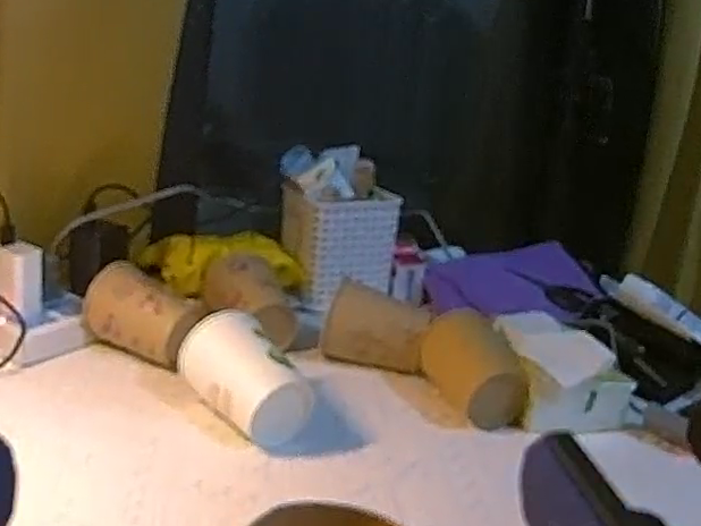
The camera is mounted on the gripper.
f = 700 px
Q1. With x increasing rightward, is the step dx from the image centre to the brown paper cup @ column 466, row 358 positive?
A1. yes

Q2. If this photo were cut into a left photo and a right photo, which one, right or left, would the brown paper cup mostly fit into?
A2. right

